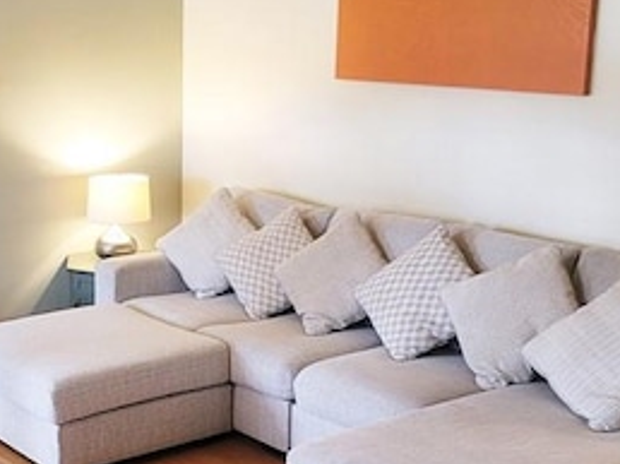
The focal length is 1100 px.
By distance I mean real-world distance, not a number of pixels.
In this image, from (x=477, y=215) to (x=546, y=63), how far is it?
686 mm

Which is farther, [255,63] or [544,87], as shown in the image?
[255,63]

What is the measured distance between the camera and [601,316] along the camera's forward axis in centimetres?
364

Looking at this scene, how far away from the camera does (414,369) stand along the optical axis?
3.95m

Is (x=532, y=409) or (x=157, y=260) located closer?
(x=532, y=409)

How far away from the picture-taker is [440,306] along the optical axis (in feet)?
13.4

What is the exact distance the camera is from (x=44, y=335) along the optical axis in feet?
13.9

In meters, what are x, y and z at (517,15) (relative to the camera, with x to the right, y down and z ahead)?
(0.77, -0.82, 4.35)

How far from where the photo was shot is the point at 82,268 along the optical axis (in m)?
5.25

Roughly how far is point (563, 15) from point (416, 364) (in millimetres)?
1382

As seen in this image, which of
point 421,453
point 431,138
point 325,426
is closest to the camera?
point 421,453

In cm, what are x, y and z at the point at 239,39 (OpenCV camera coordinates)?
(-36, -96, 551)

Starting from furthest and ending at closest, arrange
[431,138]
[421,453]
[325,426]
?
1. [431,138]
2. [325,426]
3. [421,453]

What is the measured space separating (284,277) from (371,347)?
508 millimetres

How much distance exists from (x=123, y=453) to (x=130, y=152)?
2.09 metres

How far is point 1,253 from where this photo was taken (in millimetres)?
5249

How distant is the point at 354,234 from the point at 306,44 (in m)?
1.10

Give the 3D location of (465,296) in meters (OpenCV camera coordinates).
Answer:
(0.53, 0.23, 3.98)

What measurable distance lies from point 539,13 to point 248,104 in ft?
5.54

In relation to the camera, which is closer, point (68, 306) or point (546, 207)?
point (546, 207)

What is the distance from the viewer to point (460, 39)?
4.55 m

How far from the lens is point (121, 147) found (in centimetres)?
562

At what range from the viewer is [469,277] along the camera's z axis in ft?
13.4
